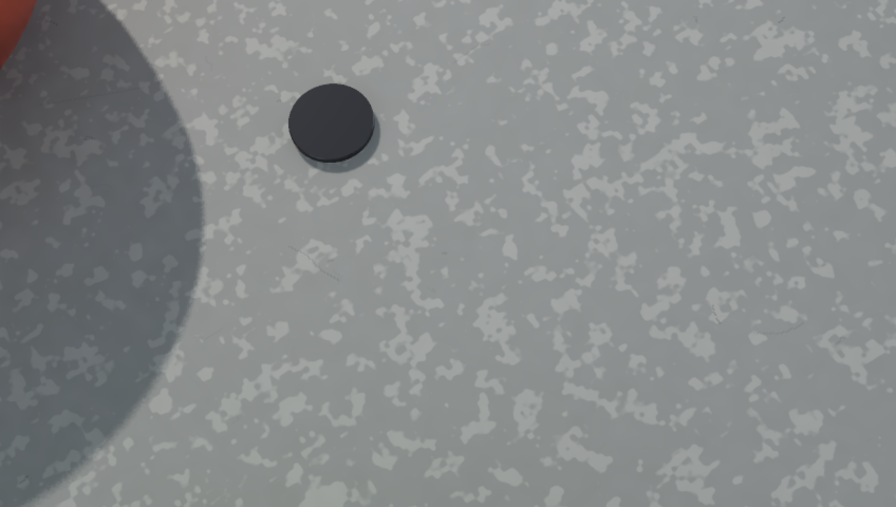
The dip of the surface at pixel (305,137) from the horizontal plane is 0 deg.
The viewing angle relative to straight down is 22 deg.
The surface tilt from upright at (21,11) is 12 deg.
